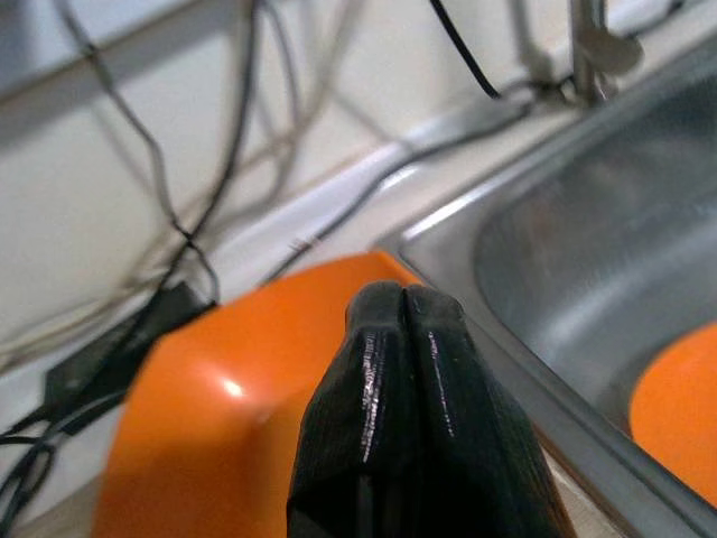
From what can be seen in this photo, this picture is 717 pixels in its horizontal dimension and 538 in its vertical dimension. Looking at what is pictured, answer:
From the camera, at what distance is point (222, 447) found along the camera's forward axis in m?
0.27

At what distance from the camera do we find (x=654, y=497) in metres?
0.19

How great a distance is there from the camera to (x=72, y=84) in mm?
300

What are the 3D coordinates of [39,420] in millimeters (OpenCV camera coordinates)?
(-252, 116, 353)

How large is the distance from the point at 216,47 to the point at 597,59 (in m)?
0.30

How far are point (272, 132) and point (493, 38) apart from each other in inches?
8.93

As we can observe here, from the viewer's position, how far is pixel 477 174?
395mm

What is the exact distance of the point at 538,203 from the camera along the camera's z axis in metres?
0.38

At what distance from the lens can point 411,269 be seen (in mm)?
343

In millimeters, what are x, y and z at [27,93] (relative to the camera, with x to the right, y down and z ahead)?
(-218, -117, 293)

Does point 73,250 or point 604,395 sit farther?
point 604,395

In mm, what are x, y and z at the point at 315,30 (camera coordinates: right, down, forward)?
(-37, -189, 352)

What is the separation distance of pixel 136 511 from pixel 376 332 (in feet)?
0.69

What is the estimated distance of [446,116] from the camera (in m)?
0.43

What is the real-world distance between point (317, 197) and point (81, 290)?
0.21 m

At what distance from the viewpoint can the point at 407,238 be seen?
0.37 m

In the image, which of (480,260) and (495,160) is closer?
(480,260)

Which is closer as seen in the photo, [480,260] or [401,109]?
[480,260]

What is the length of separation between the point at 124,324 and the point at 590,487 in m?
0.34

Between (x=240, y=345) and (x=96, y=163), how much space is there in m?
0.18

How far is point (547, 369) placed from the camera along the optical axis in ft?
0.82
